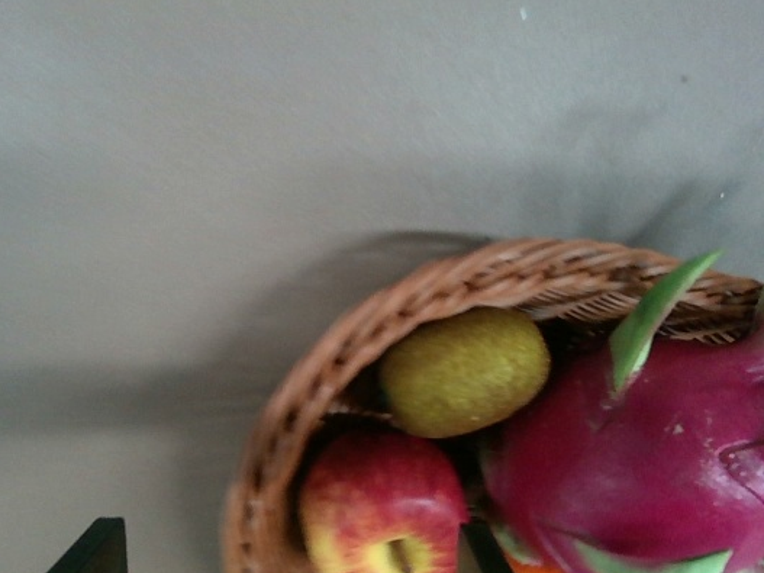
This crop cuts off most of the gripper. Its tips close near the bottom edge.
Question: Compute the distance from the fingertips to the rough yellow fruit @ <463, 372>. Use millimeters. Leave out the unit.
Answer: 89

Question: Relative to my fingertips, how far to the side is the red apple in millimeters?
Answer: 31 to the right

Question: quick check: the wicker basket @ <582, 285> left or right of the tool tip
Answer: right

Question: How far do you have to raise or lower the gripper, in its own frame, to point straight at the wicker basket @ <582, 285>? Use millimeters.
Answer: 79 up

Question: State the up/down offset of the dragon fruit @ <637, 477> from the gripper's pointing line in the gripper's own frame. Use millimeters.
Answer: 13 up

